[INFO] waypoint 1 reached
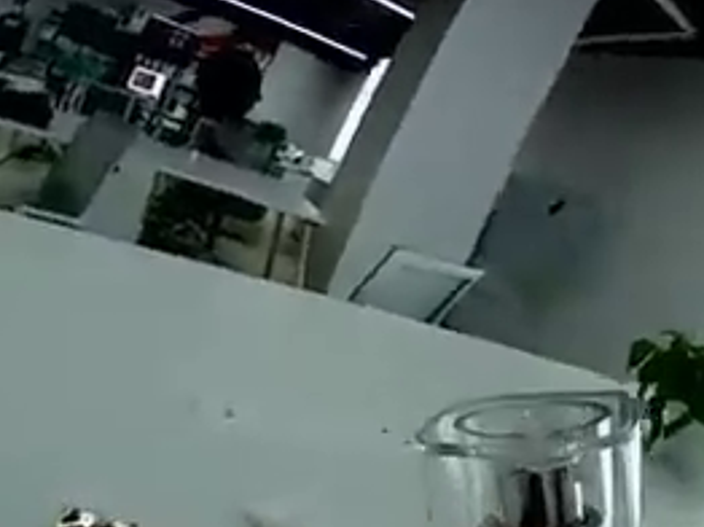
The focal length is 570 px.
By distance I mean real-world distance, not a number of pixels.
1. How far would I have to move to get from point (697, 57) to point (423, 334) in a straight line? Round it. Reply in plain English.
It comes to 3.0 meters.
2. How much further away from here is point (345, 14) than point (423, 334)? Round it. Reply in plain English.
4.7 meters.
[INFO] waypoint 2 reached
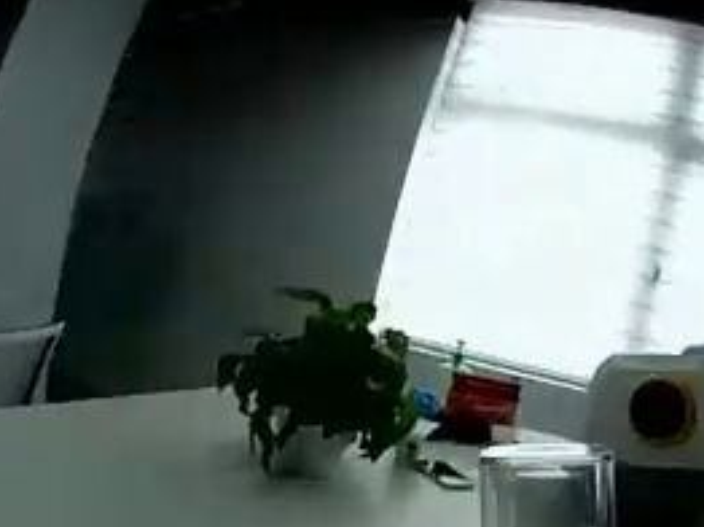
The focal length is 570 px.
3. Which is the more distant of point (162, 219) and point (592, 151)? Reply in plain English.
Looks like point (162, 219).
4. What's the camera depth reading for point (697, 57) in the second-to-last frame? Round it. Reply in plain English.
It's 3.0 meters away.
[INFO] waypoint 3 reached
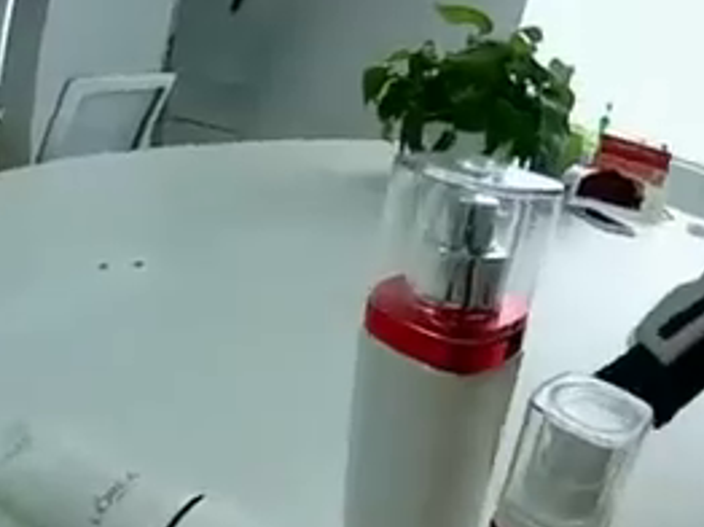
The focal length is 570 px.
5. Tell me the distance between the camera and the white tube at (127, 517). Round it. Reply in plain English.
Approximately 0.2 meters.
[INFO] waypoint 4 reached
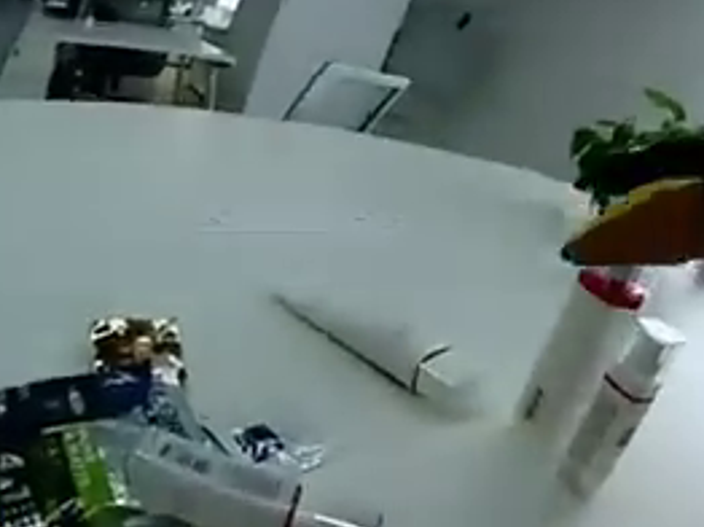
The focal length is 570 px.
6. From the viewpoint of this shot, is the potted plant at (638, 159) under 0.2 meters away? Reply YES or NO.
NO.
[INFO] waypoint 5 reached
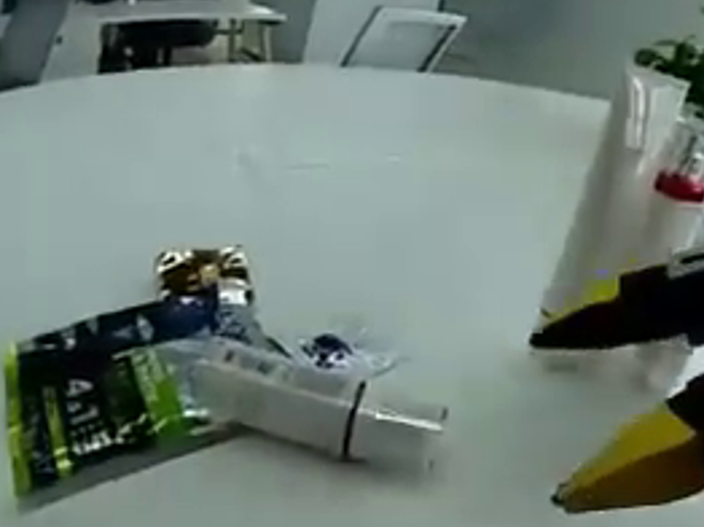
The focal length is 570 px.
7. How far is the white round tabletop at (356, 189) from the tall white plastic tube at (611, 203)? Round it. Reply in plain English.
About 0.3 meters.
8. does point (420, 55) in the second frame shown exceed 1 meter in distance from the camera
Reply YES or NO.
YES.
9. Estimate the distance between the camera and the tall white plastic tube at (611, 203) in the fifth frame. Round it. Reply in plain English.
It's about 0.3 meters away.
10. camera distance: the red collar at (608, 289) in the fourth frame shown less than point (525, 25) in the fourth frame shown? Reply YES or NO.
YES.
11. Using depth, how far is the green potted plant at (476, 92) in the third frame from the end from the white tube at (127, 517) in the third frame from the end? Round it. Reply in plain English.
Best guess: 0.8 meters.
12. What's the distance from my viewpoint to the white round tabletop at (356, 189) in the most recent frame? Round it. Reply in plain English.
The white round tabletop at (356, 189) in the most recent frame sits about 0.6 meters away.
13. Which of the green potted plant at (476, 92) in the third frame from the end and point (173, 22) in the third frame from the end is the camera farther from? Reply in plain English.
Point (173, 22) in the third frame from the end.
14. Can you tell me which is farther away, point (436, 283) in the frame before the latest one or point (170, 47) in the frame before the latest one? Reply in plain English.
It's point (170, 47) in the frame before the latest one.
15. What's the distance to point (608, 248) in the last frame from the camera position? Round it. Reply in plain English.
0.3 meters from the camera.
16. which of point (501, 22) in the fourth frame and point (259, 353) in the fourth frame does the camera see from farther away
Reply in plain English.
The farther one is point (501, 22) in the fourth frame.
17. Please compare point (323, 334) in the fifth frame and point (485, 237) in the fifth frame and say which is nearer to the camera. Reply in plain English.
Point (323, 334) in the fifth frame.
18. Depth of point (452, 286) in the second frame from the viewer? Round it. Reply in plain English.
It's about 2.6 meters away.
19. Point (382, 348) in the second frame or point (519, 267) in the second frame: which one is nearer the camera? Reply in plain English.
The nearer one is point (382, 348) in the second frame.
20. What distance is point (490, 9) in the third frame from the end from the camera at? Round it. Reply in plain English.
2.4 meters.
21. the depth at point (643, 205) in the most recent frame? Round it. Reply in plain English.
Close to 0.3 meters.
